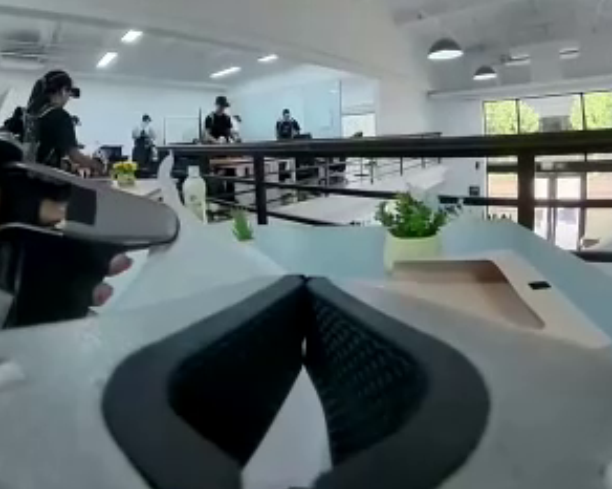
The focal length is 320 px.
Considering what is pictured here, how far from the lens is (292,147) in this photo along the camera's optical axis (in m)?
1.63

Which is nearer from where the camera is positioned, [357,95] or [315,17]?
[315,17]

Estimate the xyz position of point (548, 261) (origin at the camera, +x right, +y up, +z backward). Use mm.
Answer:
(535, -74, -640)

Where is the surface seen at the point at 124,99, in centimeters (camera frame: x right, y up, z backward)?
(-347.7, 247.5, -508.4)

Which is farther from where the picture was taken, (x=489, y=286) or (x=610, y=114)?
(x=610, y=114)

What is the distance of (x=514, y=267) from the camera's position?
0.50 meters

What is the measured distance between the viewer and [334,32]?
414.1 centimetres

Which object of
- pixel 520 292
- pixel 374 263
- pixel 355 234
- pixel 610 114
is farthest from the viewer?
pixel 610 114

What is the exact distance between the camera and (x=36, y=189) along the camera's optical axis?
139 millimetres

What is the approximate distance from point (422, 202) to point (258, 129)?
573.5 centimetres

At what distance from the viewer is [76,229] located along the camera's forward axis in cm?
15.0

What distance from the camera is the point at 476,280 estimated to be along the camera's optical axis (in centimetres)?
59.3

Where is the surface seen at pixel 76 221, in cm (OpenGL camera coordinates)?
(-11.9, 0.4, -15.0)

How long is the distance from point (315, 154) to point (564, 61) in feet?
21.45

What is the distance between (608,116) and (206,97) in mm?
8260

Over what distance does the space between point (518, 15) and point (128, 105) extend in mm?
7768

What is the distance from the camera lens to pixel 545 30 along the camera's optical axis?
4323mm

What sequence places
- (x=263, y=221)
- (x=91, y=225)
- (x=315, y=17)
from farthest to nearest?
(x=315, y=17) > (x=263, y=221) > (x=91, y=225)

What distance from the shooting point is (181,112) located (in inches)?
220.01

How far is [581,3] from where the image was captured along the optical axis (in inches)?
135.05

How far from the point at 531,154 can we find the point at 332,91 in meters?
5.31

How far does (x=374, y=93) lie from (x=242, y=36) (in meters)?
3.07

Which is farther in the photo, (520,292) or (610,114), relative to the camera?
(610,114)
